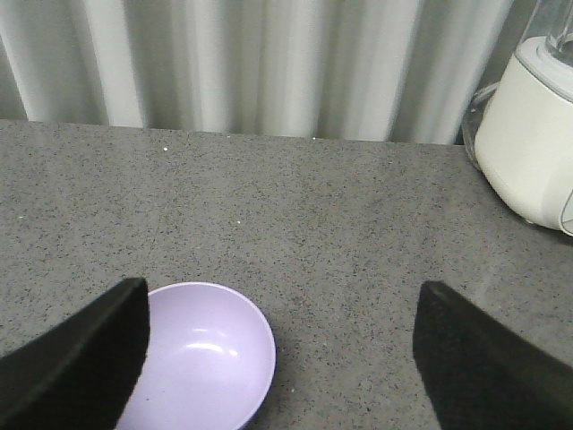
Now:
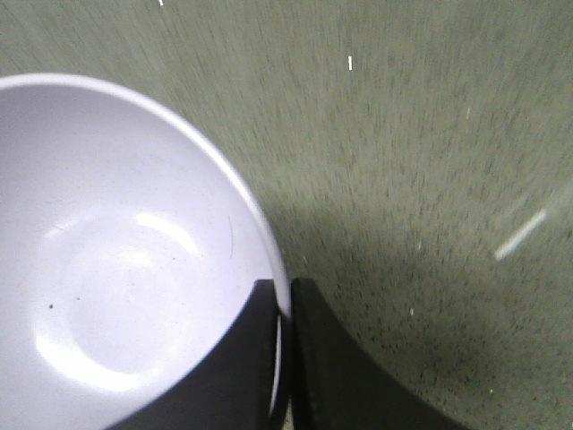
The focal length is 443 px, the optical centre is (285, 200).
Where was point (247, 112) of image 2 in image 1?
[219, 204]
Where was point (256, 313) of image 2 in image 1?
on the gripper
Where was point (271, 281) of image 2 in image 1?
on the gripper
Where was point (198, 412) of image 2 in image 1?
on the gripper
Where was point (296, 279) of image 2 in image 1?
on the gripper
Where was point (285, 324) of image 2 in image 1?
on the gripper
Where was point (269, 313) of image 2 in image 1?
on the gripper
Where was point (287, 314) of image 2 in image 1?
on the gripper
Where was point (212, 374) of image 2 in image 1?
on the gripper
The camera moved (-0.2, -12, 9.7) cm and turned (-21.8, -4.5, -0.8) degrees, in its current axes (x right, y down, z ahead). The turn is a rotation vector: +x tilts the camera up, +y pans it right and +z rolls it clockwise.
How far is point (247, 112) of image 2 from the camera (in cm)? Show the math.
Same point in image 1: (219, 204)
Lens distortion: small
Corrected for the turn = (219, 204) rotated by (21.8, 4.5, 0.8) degrees = (252, 27)
Shift in y = 27 - 112 = -85 px
Pixels from centre = 27 - 200 = -173 px
Depth = (focal length × move down - pixels from centre × move ahead) / shift = (443 × (-12) - (-173) × 9.7) / (-85) = (-5316 - (-1678.1)) / (-85) = -3637.9 / (-85) = 42.8 cm
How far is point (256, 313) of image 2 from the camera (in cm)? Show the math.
Same point in image 1: it moves with the camera, so can't triangulate
Estimated depth ≈ 9.6 cm
